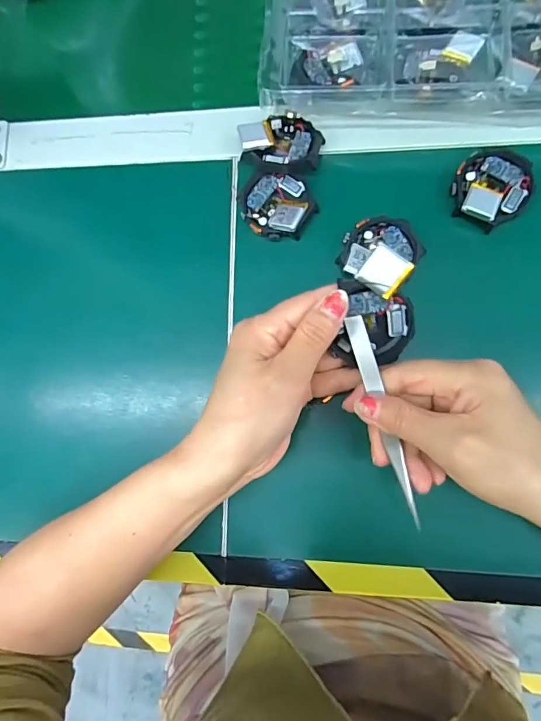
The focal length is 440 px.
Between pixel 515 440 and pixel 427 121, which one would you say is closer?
pixel 515 440

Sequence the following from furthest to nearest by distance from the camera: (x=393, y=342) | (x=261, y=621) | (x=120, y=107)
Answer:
(x=120, y=107), (x=261, y=621), (x=393, y=342)

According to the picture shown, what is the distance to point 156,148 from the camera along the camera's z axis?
0.34 m

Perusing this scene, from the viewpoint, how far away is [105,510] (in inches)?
9.67

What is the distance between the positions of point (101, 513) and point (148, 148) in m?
0.27

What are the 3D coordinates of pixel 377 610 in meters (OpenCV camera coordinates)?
(0.097, 0.227, 0.397)

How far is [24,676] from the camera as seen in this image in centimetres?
23.5

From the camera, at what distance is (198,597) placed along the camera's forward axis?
1.508 ft

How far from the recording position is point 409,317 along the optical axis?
24.2 cm

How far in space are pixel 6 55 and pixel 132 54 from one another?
0.13m

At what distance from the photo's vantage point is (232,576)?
0.29 m

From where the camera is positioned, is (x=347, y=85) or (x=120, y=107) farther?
(x=120, y=107)

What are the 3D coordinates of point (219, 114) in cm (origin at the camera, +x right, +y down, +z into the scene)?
(-3.7, -17.9, 31.9)

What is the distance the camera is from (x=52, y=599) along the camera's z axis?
0.796 ft

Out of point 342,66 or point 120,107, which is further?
point 120,107

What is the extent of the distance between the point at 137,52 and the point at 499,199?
16.18 inches

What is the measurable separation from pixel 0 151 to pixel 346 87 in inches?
10.70

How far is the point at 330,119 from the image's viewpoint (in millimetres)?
310

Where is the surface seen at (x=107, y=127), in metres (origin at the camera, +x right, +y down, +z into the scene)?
(-0.127, -0.182, 0.341)

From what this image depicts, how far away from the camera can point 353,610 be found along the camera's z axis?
396 millimetres

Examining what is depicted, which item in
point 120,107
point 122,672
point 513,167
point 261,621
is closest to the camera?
point 513,167

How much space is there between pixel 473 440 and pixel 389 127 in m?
0.23

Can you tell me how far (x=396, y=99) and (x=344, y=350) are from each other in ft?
0.61
